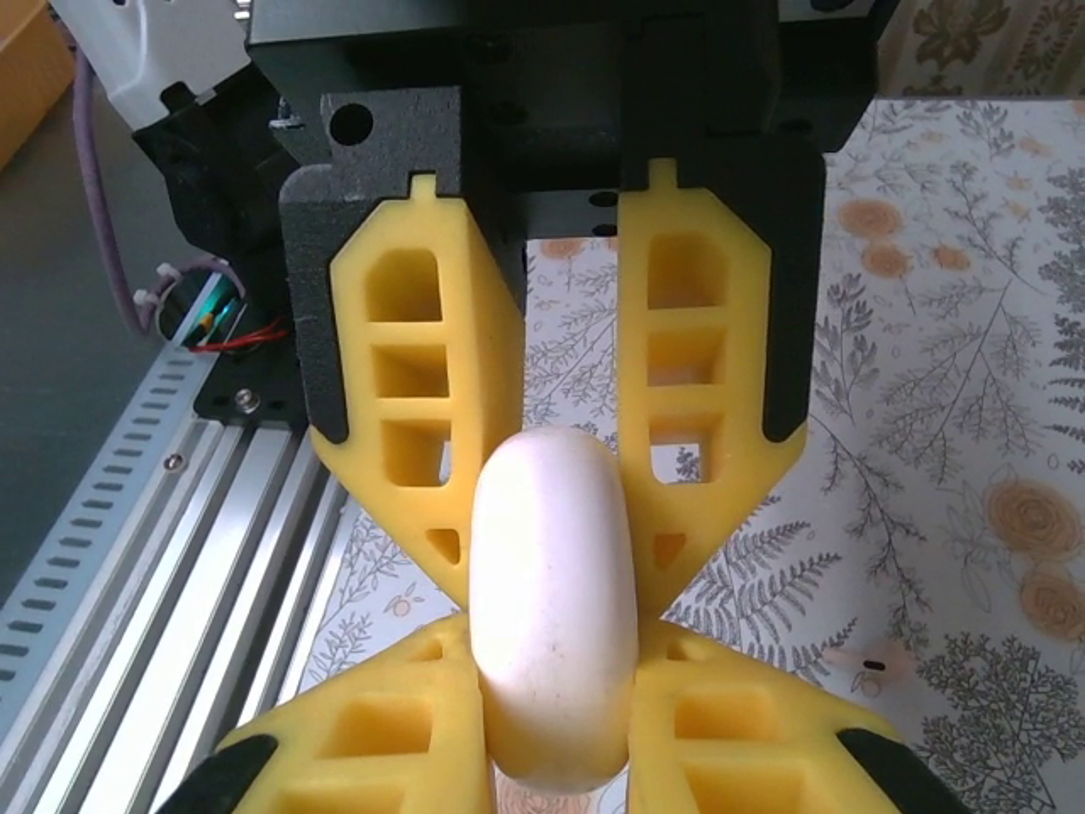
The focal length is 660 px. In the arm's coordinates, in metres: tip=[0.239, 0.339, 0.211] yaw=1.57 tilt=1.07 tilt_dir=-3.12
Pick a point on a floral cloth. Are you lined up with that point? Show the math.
Floral cloth: pixel (906, 575)
Spot straight below the gripper: (555, 658)
Error right in the image ≈ 0.148 m
Error up in the image ≈ 0.084 m
Image right, in the arm's axes = (cos(yaw), sin(yaw)) = (cos(1.57), sin(1.57)) = (0.001, 1.000)
Image up, in the arm's axes = (-sin(yaw), cos(yaw)) = (-1.000, 0.001)
Move = error right · image right + error up · image up = 0.148 · (0.001, 1.000) + 0.084 · (-1.000, 0.001) = (-0.084, 0.148) m
New position = tip + move = (0.239, 0.339) + (-0.084, 0.148) = (0.155, 0.487) m
Distance to move = √((-0.084)² + 0.148²) = 0.170 m
Lined up (within 0.02 m)? 0.170 ≥ 0.02, so no
